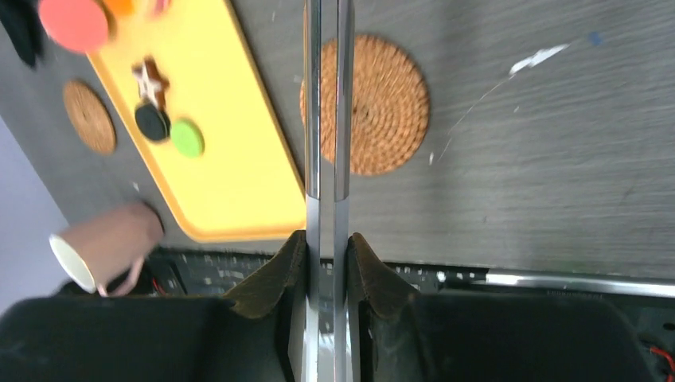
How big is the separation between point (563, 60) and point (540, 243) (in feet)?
0.41

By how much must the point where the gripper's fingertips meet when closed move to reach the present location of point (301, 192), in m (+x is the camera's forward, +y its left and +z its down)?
(0.179, 0.027, -0.021)

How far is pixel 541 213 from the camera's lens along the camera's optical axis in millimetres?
235

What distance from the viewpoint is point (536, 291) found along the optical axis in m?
0.26

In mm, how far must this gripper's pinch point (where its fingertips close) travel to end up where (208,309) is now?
117

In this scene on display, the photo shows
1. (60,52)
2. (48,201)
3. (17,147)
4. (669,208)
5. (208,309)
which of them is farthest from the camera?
(48,201)

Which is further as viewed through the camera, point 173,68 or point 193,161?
point 193,161

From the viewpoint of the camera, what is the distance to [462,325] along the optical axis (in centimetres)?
3.2

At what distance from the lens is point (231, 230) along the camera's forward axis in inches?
16.43

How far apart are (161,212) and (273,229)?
20.7cm

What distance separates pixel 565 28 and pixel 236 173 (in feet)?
0.98

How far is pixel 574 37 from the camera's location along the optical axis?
0.18 meters

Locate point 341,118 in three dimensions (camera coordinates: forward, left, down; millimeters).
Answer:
(135, -3, -30)

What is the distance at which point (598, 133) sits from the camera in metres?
0.20

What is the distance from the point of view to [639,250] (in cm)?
21.6

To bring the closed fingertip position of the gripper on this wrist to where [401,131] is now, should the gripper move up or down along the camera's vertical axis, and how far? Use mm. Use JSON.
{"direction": "up", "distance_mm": 65}

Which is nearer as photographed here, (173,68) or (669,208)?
(669,208)

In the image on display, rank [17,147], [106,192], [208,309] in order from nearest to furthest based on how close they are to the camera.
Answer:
[208,309] → [106,192] → [17,147]

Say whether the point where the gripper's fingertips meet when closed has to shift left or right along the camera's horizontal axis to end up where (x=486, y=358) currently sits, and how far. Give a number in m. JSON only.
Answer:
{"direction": "right", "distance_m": 0.017}

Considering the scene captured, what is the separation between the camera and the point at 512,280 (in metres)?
0.27

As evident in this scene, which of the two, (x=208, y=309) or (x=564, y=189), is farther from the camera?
(x=564, y=189)

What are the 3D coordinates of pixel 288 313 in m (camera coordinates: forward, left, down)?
(0.065, 0.008, 0.022)

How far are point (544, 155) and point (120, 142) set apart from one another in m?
0.48

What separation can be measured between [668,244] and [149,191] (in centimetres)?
53.3

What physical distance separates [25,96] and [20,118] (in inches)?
3.01

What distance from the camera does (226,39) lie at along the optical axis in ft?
0.96

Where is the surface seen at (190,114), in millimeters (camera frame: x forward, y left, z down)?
(358, 149, -85)
